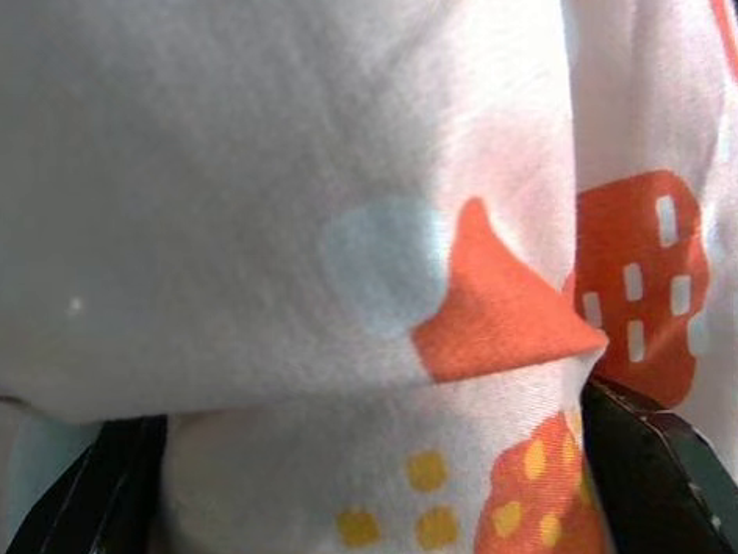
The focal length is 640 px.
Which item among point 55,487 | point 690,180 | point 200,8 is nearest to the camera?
point 200,8

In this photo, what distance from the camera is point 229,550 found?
0.073 m

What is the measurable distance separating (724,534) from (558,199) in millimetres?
42

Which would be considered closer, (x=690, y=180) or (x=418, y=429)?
(x=418, y=429)

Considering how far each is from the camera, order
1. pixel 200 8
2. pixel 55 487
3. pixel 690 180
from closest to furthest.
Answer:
pixel 200 8
pixel 55 487
pixel 690 180

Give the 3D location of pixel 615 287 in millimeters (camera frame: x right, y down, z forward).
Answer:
(40, 2, 105)

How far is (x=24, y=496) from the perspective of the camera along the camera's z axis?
0.290 feet

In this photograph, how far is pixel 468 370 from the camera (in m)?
0.062

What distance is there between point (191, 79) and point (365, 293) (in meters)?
0.024

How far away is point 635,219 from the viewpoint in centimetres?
9.9

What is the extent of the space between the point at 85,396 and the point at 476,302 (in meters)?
0.046

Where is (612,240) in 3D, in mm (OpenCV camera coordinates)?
(39, -6, 106)

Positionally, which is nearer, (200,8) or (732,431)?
(200,8)

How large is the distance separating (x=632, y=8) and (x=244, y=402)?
0.246 feet

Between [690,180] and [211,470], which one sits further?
[690,180]

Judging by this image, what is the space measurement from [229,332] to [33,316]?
23mm

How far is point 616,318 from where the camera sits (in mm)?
103

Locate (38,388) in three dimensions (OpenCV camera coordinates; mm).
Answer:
(-40, 13, 74)

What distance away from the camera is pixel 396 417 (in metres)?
0.064

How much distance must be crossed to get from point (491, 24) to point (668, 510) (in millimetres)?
61

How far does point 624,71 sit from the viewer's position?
0.092 m

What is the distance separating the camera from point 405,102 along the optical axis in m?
0.056

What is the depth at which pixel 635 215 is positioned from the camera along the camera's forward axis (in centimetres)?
9.9
